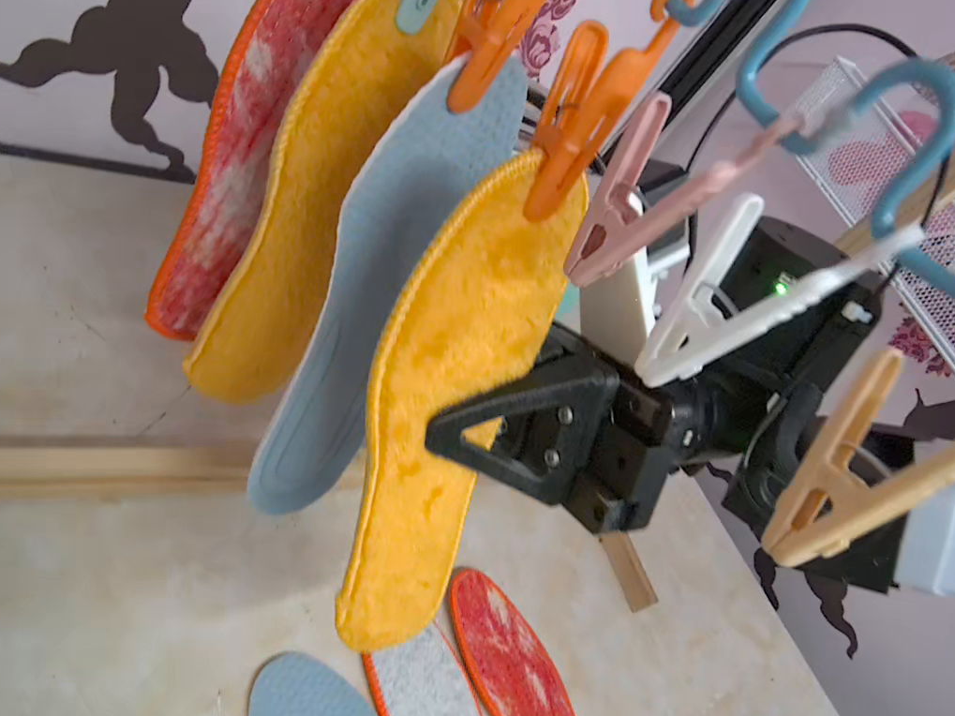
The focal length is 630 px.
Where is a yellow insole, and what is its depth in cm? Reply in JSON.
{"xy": [371, 67], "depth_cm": 24.8}
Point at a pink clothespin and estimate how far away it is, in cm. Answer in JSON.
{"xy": [615, 231], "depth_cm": 23.1}
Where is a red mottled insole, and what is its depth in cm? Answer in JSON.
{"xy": [514, 677], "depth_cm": 47.0}
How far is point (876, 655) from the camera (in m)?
0.710
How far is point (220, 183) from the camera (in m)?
0.277
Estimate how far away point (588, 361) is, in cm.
28.6
